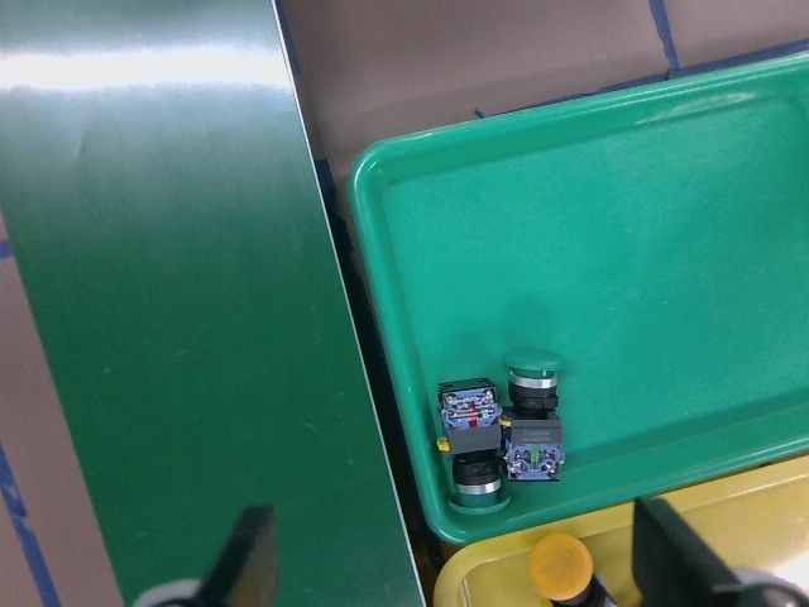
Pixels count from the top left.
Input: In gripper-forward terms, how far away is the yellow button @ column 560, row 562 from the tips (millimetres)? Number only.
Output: 175
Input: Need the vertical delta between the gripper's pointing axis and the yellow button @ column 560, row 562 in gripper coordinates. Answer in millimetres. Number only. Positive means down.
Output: 115
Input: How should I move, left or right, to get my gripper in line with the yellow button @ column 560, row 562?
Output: right
